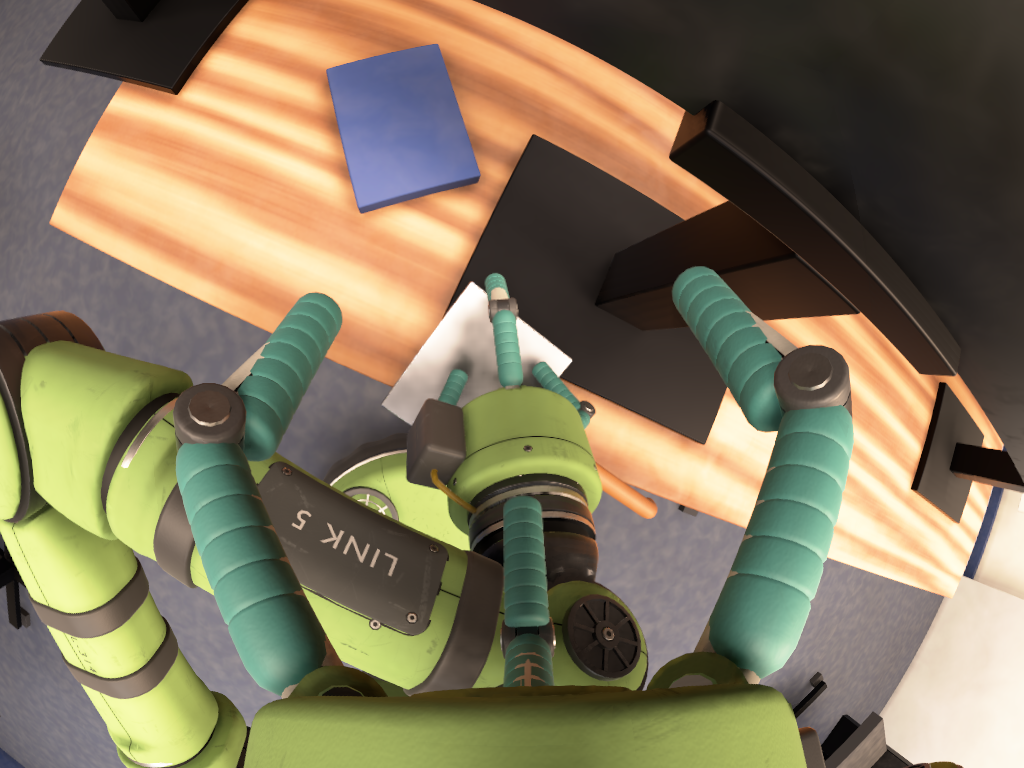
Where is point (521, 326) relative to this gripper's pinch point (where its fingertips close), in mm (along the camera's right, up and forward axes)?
(7, 44, 216)

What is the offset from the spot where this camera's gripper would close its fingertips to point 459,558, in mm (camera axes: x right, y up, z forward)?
(-20, -66, 37)

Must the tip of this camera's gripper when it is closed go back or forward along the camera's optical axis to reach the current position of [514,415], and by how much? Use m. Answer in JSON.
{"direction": "forward", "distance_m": 0.101}

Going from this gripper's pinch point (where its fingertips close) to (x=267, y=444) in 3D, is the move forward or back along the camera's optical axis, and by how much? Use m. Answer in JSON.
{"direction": "back", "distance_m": 0.053}

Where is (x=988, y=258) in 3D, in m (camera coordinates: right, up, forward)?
(0.165, 0.044, 0.094)

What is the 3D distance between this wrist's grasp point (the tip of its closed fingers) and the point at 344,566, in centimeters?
8.3

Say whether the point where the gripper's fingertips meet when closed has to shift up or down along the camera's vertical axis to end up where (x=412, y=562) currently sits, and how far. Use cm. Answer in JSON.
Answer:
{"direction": "down", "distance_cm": 6.3}

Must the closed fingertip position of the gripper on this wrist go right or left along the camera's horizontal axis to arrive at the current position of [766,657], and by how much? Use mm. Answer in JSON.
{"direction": "right", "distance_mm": 32}

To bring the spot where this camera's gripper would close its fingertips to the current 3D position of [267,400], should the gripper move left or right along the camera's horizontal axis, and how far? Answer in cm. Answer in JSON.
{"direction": "left", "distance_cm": 4.6}

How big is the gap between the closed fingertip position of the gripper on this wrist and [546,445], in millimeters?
94

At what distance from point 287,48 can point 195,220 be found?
18.1 centimetres

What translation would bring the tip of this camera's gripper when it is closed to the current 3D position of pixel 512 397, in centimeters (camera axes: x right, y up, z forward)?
(0.0, -0.7, 11.1)

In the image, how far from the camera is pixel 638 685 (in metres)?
0.151

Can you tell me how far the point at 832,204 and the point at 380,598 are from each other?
205 mm

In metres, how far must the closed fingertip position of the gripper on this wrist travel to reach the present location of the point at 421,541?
0.075

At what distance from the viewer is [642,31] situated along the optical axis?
0.328ft

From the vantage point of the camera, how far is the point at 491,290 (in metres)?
0.291

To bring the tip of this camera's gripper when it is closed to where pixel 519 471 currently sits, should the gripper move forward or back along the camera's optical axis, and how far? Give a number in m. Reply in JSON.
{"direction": "forward", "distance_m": 0.083}

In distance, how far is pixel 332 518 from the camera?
0.149 m

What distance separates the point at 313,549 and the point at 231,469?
0.281 feet
